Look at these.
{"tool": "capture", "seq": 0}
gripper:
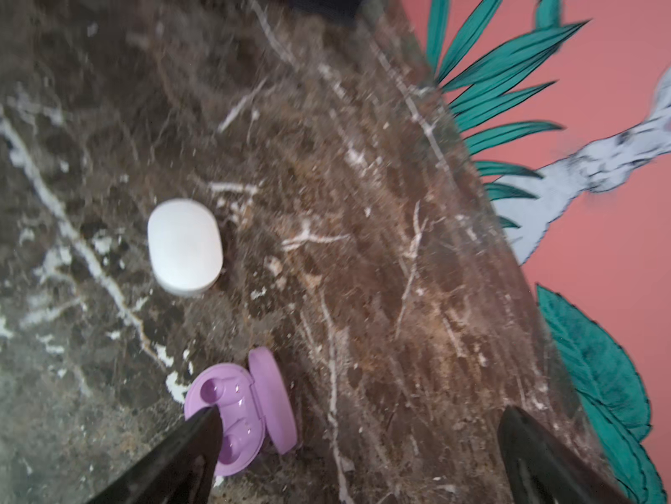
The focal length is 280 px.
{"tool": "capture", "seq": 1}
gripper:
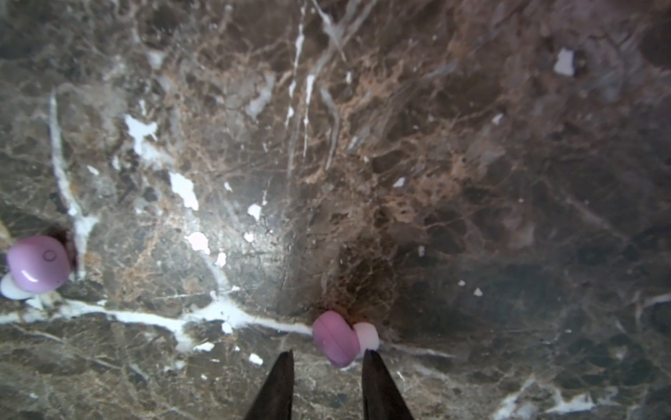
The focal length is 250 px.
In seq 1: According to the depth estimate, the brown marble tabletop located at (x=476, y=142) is 9.2 cm from the camera.
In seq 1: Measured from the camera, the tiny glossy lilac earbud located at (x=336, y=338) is 9.8 cm away.
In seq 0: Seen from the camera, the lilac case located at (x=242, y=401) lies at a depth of 18.4 cm.
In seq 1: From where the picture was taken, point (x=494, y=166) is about 9.4 cm away.
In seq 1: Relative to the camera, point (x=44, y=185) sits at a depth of 9.8 cm.
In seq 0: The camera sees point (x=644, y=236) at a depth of 32.6 cm.
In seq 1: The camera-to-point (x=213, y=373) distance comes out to 11.7 cm.
